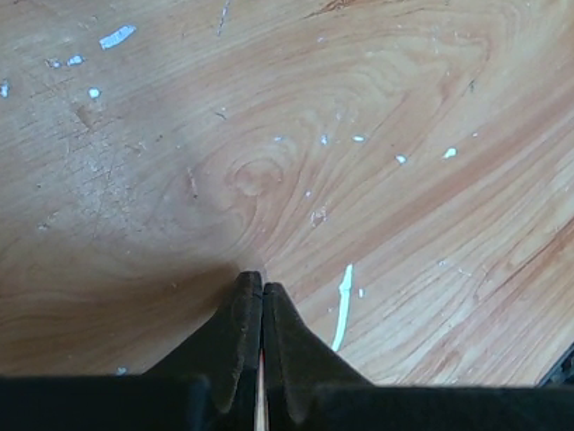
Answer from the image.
(1) Guess how far the point at (x=477, y=13) is from the lens.
Solution: Roughly 19.7 cm
(2) Report the depth value at the point at (x=400, y=91).
Solution: Roughly 17.8 cm
(3) The point at (x=406, y=59) — depth?
Solution: Roughly 17.8 cm
(4) How far is the point at (x=400, y=91) located from the point at (x=406, y=59)?
Solution: Roughly 1.0 cm
(5) Please tell me the depth of the point at (x=82, y=188) as seen from the camera.
Solution: Roughly 12.0 cm
(6) Estimate the distance from the camera to the point at (x=122, y=364).
Solution: Roughly 13.2 cm
(7) Give me the depth of the point at (x=564, y=195).
Solution: Roughly 25.8 cm
